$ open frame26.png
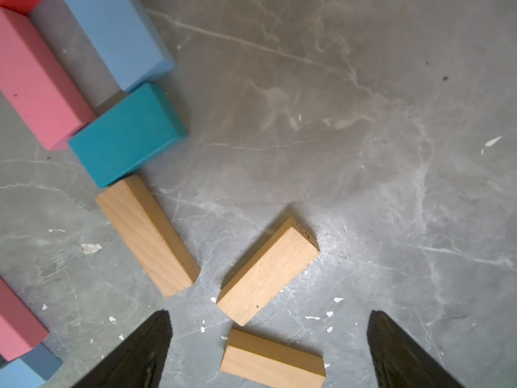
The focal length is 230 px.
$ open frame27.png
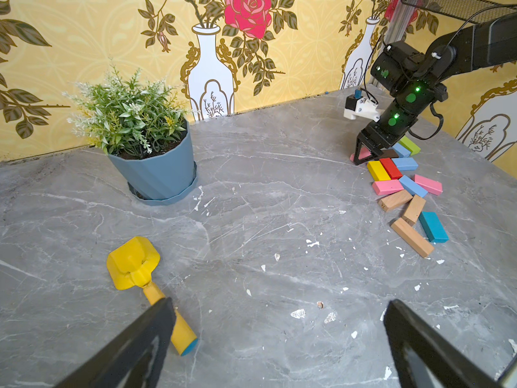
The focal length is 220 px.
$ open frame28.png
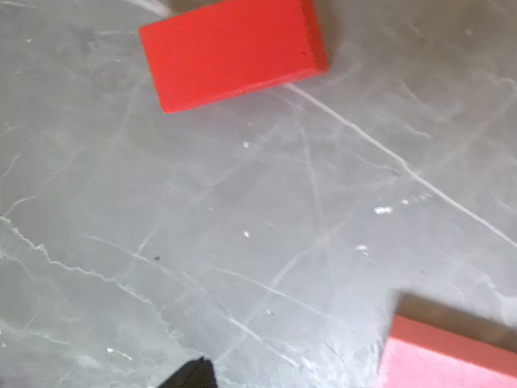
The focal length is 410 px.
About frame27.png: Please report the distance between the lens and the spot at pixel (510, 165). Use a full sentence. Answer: The z-distance from the camera to the spot at pixel (510, 165) is 0.554 metres.
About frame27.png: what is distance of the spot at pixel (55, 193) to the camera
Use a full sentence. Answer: The camera sees the spot at pixel (55, 193) at a depth of 0.456 metres.
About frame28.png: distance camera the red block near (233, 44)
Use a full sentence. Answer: The camera sees the red block near (233, 44) at a depth of 0.152 metres.
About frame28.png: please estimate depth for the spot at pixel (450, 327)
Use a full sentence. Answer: The spot at pixel (450, 327) sits 0.158 metres from the camera.
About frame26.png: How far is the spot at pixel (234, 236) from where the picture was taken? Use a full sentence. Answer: The scene depth at the spot at pixel (234, 236) is 0.155 metres.
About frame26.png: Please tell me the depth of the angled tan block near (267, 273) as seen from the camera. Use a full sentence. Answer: The range from the camera to the angled tan block near (267, 273) is 0.144 metres.
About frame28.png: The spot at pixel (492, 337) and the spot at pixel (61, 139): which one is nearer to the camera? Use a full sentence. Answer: Looking at the spot at pixel (492, 337) and the spot at pixel (61, 139), the camera sits closer to the spot at pixel (492, 337).
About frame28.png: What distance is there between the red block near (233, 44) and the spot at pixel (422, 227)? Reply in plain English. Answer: Straight-line distance, the red block near (233, 44) to the spot at pixel (422, 227): 0.094 metres.
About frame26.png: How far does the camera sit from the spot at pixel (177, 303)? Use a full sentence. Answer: The estimated depth of the spot at pixel (177, 303) from the camera is 0.175 metres.
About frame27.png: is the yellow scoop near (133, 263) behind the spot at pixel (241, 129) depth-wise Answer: Nope
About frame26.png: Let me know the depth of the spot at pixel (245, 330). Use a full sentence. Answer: In camera coordinates, the spot at pixel (245, 330) has a depth of 0.175 metres.
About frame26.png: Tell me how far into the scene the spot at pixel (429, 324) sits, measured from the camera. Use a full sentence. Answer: Judging by eye, the spot at pixel (429, 324) is 0.160 metres from the camera.
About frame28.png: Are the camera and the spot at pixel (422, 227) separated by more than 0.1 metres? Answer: Yep
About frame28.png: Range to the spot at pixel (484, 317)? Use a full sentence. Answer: The camera sees the spot at pixel (484, 317) at a depth of 0.151 metres.
